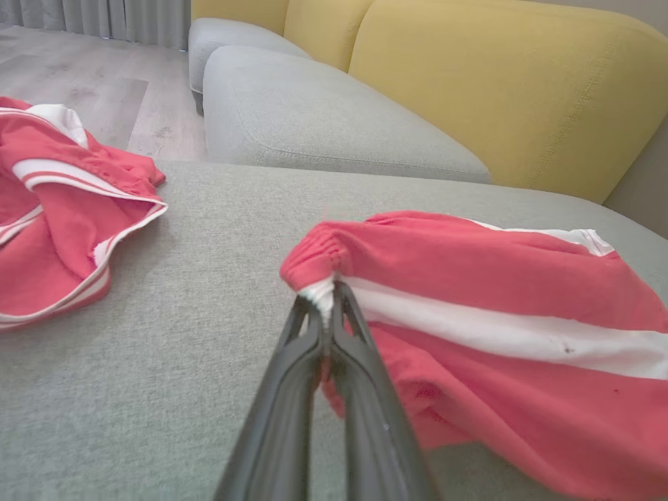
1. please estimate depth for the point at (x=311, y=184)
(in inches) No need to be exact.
Roughly 14 in
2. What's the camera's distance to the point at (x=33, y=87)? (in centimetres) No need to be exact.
Roughly 146 cm
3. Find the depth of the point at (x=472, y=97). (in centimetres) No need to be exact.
Roughly 89 cm
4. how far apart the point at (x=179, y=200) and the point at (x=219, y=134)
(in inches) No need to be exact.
Roughly 20 in
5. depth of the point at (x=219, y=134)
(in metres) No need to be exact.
Roughly 0.73 m
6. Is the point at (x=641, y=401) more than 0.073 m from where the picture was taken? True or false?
True
